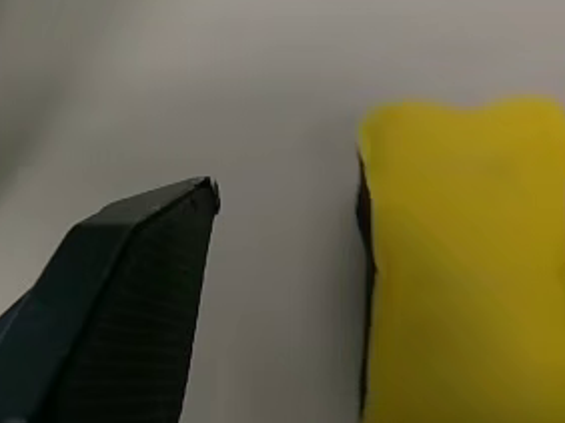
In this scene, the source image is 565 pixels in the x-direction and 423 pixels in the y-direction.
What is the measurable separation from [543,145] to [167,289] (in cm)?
5.8

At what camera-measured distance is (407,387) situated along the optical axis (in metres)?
0.104

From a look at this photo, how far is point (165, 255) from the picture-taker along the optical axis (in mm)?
87

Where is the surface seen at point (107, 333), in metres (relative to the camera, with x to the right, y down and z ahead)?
(-0.015, 0.010, 0.072)

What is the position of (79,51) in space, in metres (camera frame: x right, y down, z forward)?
(-0.035, -0.028, 0.142)

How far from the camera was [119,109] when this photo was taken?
139 mm

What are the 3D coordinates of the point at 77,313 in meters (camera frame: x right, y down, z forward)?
(-0.017, 0.008, 0.070)

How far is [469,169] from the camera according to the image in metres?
0.112

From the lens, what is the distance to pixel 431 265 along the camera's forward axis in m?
0.109

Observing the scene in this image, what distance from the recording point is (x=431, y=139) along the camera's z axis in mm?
115

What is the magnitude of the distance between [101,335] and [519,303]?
0.193ft

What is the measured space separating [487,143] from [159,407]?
0.059 metres

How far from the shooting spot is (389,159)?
0.115 meters

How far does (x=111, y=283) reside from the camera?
7.3 cm

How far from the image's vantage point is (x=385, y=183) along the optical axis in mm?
113
